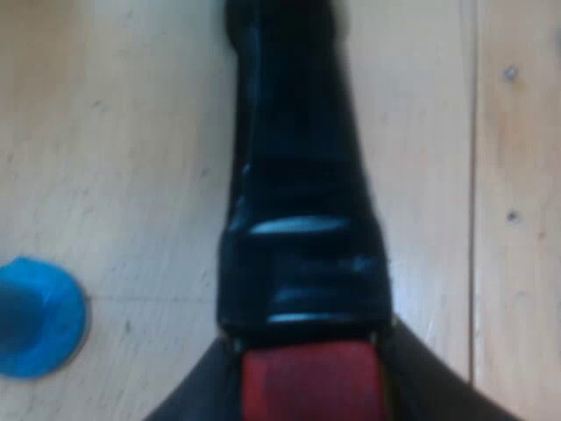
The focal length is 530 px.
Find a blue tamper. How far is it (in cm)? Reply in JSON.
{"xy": [44, 306], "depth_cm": 21.9}
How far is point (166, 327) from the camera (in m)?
0.234
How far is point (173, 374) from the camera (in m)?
0.229
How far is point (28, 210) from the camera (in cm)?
25.2
